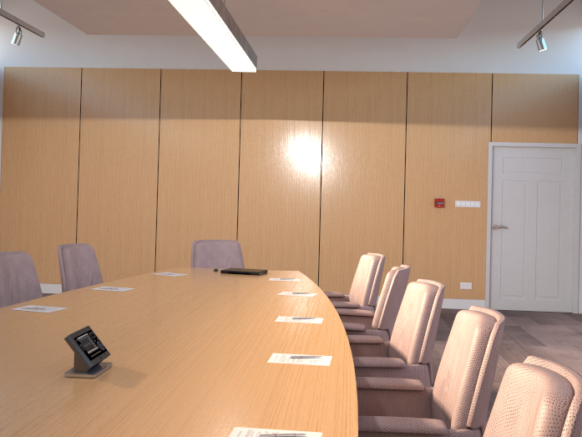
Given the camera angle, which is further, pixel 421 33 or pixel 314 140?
pixel 314 140

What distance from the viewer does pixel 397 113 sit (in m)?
9.57

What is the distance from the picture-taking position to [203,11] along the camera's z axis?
4.12 m

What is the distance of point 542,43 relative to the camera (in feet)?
24.7

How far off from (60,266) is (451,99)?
19.0ft

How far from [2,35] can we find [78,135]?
5.74 feet

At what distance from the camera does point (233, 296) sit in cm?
457

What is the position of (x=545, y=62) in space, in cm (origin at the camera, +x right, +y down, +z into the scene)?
(326, -200, 942)

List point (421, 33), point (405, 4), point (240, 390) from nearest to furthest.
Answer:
point (240, 390)
point (405, 4)
point (421, 33)

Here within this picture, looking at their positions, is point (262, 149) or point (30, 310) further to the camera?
point (262, 149)

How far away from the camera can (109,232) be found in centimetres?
990

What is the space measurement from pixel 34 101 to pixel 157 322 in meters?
7.27

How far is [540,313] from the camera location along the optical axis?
368 inches

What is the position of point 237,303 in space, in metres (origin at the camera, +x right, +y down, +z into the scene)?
(-0.30, 0.48, 4.25)

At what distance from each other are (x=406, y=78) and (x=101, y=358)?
7674 mm

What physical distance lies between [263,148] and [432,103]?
7.48 feet

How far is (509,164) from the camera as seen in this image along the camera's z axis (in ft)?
31.3

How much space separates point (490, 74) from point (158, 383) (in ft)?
26.3

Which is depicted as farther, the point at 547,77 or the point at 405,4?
the point at 547,77

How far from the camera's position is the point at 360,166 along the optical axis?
31.6ft

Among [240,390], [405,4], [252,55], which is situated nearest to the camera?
[240,390]

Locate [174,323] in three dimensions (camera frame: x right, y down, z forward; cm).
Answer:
(-55, 50, 353)

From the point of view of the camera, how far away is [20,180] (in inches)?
393
